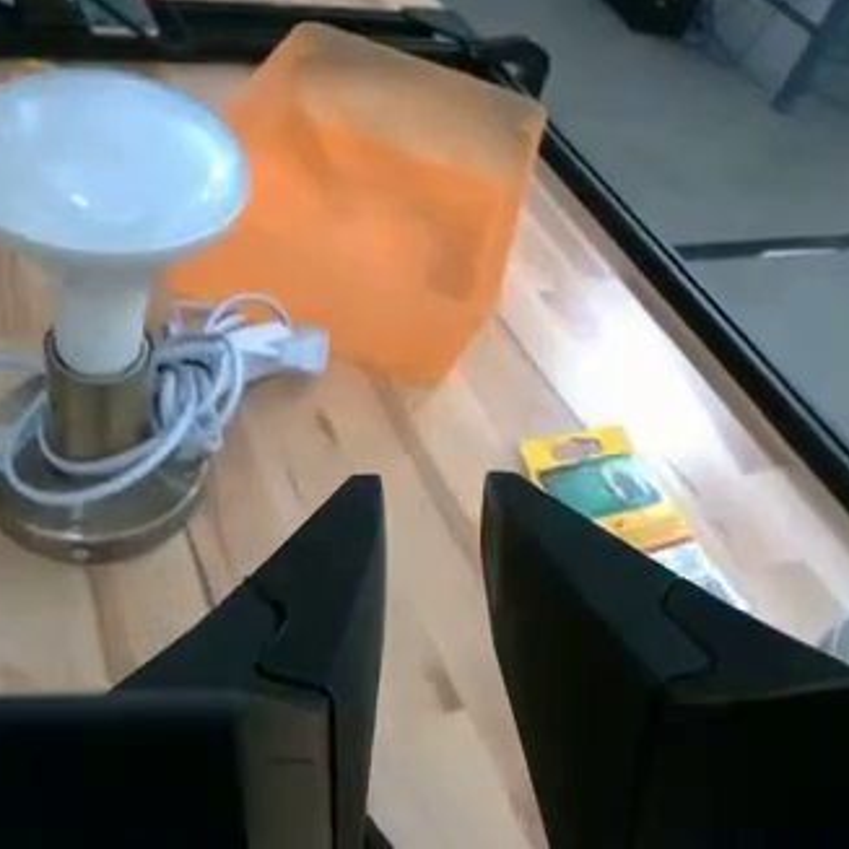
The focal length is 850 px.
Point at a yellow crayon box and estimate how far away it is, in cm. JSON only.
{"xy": [585, 463], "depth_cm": 44.2}
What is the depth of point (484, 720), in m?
0.34
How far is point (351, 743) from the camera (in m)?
0.07
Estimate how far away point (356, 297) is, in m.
0.43
